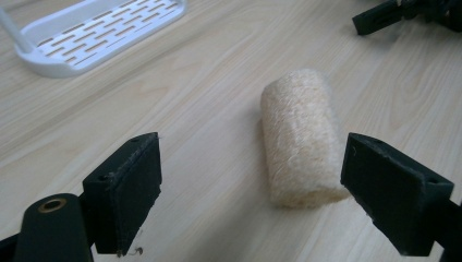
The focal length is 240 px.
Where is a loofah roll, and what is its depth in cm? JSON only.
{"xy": [299, 135], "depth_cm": 13.3}
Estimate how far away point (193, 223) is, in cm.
14.5
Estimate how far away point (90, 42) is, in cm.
21.9
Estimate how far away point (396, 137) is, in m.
0.193
